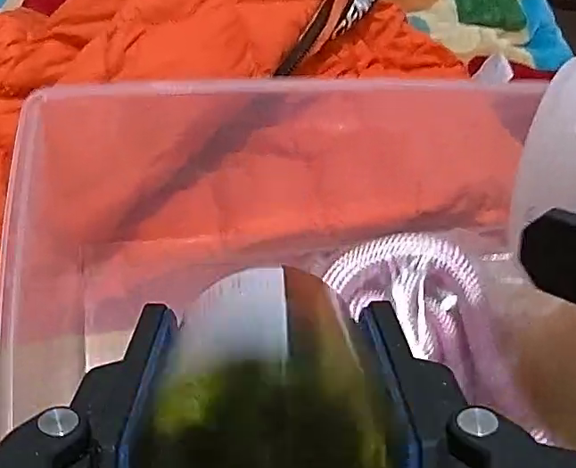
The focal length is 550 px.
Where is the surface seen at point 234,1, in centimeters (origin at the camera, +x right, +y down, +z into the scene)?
(-2.7, -12.0, 26.5)

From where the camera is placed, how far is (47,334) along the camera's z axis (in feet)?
0.423

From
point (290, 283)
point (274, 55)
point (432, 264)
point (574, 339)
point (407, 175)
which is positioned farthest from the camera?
point (274, 55)

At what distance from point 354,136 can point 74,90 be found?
0.093 metres

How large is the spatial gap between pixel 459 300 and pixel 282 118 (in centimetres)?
8.4

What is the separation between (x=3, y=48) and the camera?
278 millimetres

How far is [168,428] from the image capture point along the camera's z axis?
88 mm

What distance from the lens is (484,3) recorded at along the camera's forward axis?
63.1cm

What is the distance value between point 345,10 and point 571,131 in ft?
0.738

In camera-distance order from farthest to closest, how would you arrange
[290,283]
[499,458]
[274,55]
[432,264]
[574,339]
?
[274,55], [432,264], [574,339], [290,283], [499,458]

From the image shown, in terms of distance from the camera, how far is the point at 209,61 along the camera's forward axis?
0.803ft

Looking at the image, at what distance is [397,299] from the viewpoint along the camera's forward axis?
0.179 meters

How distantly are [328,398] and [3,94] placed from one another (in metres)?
0.258

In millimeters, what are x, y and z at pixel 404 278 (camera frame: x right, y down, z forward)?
(39, 15, 181)

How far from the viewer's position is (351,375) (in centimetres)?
8.9

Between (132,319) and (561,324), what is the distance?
0.146m

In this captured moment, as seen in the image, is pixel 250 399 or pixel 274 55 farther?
pixel 274 55

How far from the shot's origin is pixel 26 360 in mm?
107

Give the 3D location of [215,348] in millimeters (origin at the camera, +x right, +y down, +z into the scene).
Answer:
(-12, 19, 89)

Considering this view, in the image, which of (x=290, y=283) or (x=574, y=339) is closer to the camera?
(x=290, y=283)

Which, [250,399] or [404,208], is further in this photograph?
[404,208]

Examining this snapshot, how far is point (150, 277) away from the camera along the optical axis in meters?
0.199

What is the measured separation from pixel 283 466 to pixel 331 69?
0.856ft
